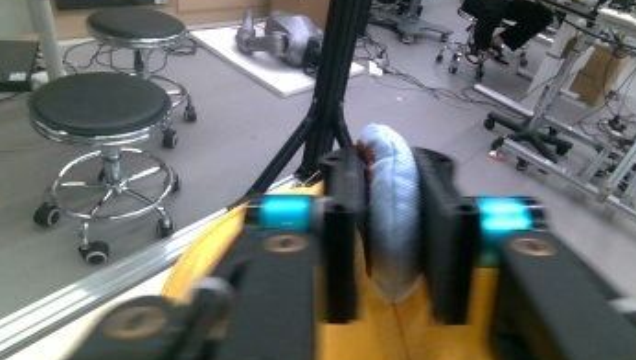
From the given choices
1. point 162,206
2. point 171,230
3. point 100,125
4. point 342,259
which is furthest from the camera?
point 162,206

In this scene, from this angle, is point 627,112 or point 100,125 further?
point 627,112

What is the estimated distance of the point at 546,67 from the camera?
227.3cm

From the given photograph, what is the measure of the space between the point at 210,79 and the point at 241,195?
2.994 ft

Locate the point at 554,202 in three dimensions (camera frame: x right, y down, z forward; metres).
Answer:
(1.130, 0.111, 1.833)

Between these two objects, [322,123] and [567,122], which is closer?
[322,123]

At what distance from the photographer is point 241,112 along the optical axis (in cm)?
192.7

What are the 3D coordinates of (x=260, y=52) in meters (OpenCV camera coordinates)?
(-0.347, -0.773, 2.409)

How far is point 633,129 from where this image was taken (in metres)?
2.425

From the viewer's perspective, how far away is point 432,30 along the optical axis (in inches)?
134.58

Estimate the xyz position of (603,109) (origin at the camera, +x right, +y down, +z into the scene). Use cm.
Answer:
(208.8, -51.6, 273.9)

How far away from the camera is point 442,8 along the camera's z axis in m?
4.163

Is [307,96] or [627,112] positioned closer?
[307,96]

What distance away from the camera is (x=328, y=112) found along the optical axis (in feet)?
4.473

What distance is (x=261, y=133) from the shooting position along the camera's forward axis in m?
1.816

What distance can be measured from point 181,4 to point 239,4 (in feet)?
1.415

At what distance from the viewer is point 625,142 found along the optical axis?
2323 mm

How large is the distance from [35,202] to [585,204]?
7.426 feet

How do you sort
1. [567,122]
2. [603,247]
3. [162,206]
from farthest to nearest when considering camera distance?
[567,122] > [603,247] > [162,206]

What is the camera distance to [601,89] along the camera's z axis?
273.7cm

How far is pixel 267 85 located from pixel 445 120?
104.2 cm

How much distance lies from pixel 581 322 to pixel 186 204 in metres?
1.435

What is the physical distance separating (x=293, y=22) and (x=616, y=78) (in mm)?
2366
